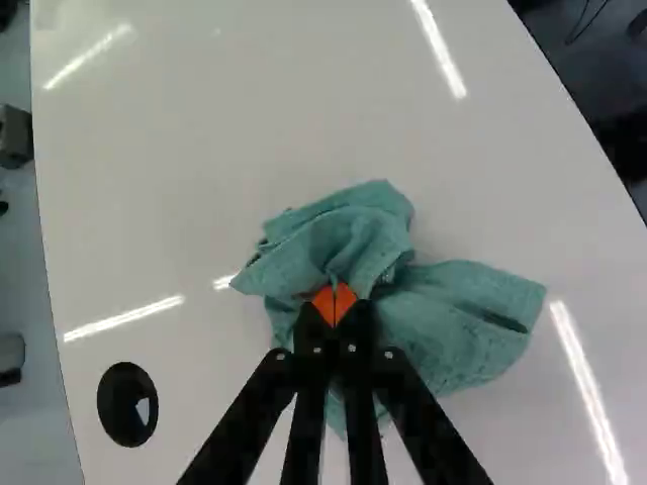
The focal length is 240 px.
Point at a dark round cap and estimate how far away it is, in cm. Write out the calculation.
Location: (127, 405)
Opposite edges: (127, 362), (127, 447)
Size in pixels = 447 − 362 = 85 px
Actual size ≈ 8.7 cm
Distance from the camera = focal length × actual size ÷ size in pixels = 240 × 8.7 ÷ 85 = 24.6 cm
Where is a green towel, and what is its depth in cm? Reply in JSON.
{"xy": [349, 237], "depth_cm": 16.6}
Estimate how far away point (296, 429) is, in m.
0.09
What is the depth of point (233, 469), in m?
0.08
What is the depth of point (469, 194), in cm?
20.1
